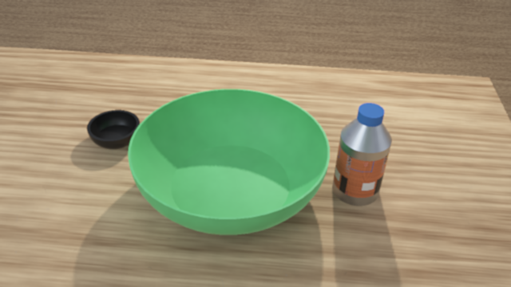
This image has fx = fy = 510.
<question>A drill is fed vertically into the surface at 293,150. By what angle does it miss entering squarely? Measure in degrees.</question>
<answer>44°</answer>
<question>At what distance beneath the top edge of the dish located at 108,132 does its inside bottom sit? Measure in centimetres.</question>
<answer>2.0 centimeters</answer>
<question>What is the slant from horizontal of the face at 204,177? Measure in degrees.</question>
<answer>0°</answer>
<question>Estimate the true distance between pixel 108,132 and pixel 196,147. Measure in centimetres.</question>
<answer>13.6 centimeters</answer>
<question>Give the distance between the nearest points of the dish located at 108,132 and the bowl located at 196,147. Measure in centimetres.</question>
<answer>4.7 centimeters</answer>
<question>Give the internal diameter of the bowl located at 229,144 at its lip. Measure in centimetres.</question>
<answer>24.0 centimeters</answer>
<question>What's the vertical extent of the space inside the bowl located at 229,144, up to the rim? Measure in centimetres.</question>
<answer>6.7 centimeters</answer>
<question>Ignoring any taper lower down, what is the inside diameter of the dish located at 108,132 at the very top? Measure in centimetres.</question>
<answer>6.5 centimeters</answer>
